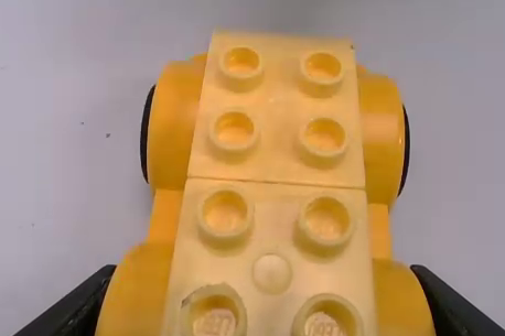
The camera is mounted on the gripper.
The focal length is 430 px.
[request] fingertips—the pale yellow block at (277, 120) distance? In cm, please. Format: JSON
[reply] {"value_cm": 4.0}
